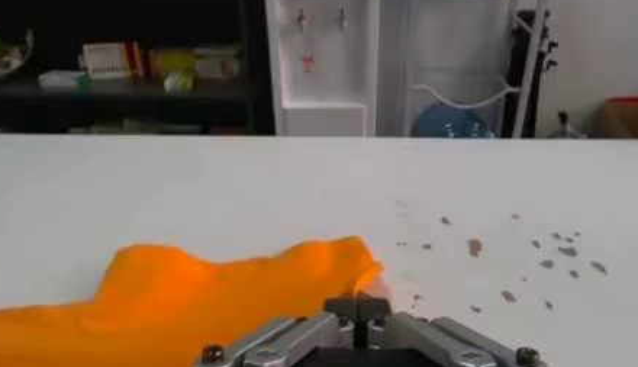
<question>What depth would a depth sensor at the camera report for the surface at x=473, y=126 (m)? Tell me briefly.</question>
<answer>Approximately 1.48 meters.</answer>
<question>Quick one: the surface at x=482, y=309 nearer the lens than the surface at x=614, y=3? Return a boolean.</question>
<answer>true</answer>
<question>How much distance separates the camera from the surface at x=171, y=193 (m)? Answer in a sentence.</question>
<answer>Its depth is about 0.36 meters.</answer>
<question>depth of the surface at x=200, y=45
Use m. Tell me briefly.</question>
<answer>About 1.62 meters from the camera.</answer>
<question>From the viewpoint of this shot, is the surface at x=590, y=19 under 1 meter away? Return a boolean.</question>
<answer>false</answer>
<question>How far does the camera sit from the surface at x=131, y=60 (m)? Tell me briefly.</question>
<answer>Estimated at 1.61 meters.</answer>
<question>Next, the distance between the surface at x=473, y=126 and the surface at x=590, y=19. Use m. Answer in a sentence.</question>
<answer>The distance is about 0.54 meters.</answer>
